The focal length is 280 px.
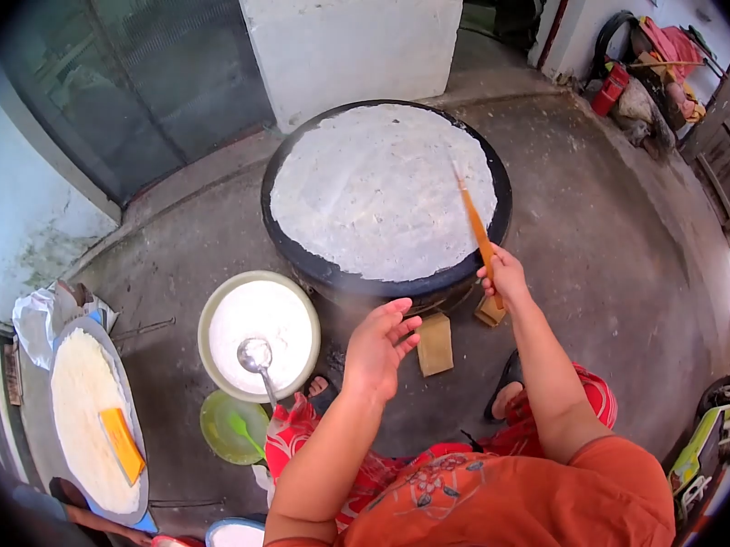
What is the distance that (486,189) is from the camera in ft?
1.960

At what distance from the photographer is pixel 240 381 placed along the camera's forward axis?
634 millimetres

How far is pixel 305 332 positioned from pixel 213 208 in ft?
2.108

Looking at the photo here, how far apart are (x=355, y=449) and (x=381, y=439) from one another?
49.7 cm

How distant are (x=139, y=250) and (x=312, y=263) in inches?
36.59

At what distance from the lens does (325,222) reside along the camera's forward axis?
0.569m

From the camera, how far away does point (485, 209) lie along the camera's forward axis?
1.892 feet

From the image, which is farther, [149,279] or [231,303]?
[149,279]

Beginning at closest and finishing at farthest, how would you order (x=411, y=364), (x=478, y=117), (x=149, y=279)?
(x=411, y=364), (x=149, y=279), (x=478, y=117)

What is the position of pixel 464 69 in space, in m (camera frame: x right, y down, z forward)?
(0.545, -1.111, 1.163)

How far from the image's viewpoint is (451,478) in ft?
0.892

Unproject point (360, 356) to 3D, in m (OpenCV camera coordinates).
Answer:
(-0.005, 0.086, 0.282)

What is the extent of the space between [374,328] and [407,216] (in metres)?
0.327

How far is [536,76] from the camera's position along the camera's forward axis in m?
1.252

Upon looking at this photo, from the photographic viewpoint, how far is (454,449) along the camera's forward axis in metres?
0.405

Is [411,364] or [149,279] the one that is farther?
[149,279]

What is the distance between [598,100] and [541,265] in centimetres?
168.9

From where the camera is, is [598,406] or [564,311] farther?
[564,311]

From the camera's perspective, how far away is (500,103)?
1.168 metres

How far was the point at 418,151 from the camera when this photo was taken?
0.630m

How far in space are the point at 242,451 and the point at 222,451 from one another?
0.216ft

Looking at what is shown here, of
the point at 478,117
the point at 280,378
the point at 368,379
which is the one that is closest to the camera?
the point at 368,379

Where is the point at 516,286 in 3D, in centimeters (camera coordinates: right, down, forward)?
(24.1, 2.4, 40.3)
